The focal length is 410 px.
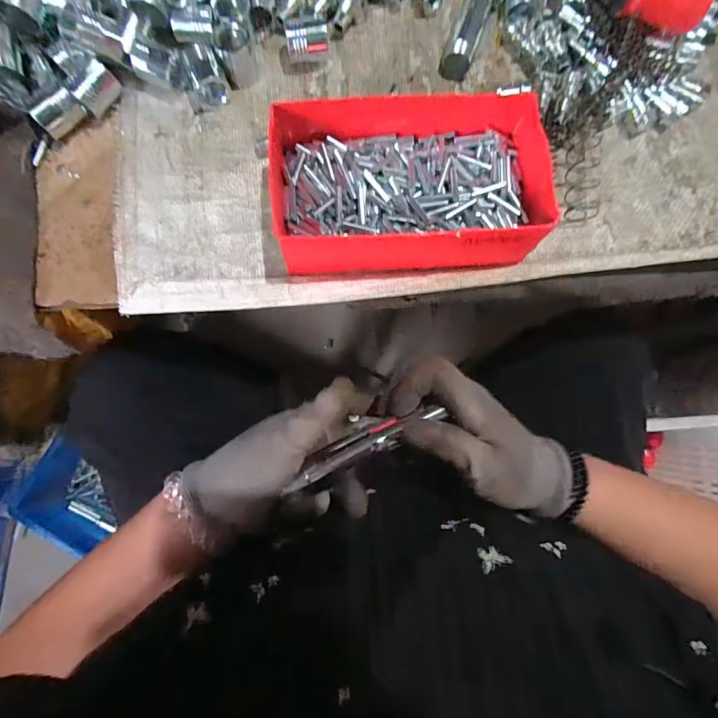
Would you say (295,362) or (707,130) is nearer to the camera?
(707,130)

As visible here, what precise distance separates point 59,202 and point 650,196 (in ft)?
1.579

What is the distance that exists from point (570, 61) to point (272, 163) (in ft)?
0.893

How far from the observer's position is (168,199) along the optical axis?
1.060 feet

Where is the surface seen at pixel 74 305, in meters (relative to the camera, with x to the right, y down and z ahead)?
(-0.219, -0.041, 0.315)

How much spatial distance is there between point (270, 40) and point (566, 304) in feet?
1.298

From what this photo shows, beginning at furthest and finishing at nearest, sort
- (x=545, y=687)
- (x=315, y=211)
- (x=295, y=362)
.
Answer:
1. (x=295, y=362)
2. (x=315, y=211)
3. (x=545, y=687)

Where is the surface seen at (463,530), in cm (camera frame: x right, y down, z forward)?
(6.5, 10.7, 25.6)

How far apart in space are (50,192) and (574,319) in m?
0.518

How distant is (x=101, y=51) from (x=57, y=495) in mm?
747

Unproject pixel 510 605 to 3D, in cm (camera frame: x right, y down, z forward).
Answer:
(7.6, 12.4, 20.6)

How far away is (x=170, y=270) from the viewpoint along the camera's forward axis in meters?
0.313

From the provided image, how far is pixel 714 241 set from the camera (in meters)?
0.321

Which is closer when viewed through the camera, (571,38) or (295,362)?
(571,38)

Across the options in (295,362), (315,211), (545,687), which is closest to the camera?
(545,687)

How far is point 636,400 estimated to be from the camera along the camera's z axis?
0.427m

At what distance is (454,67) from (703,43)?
239 millimetres

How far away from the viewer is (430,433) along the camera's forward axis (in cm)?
28.2

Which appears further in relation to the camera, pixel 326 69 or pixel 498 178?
pixel 326 69

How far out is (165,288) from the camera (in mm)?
307

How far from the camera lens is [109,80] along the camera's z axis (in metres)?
0.327

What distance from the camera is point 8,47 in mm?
313

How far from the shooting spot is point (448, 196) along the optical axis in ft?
1.021
